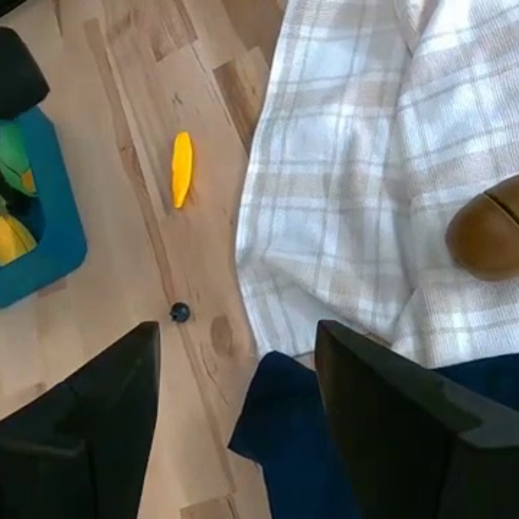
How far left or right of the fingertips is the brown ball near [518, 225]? right: 153 mm
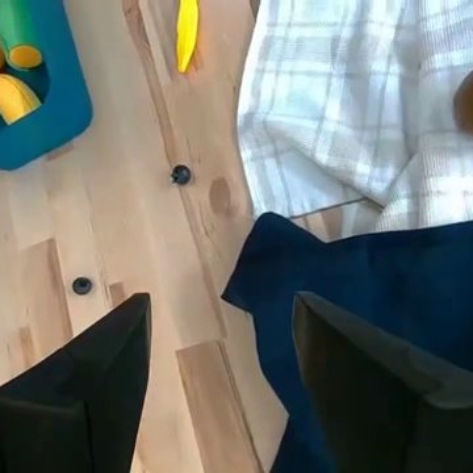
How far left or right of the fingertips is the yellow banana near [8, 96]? left: 168 mm
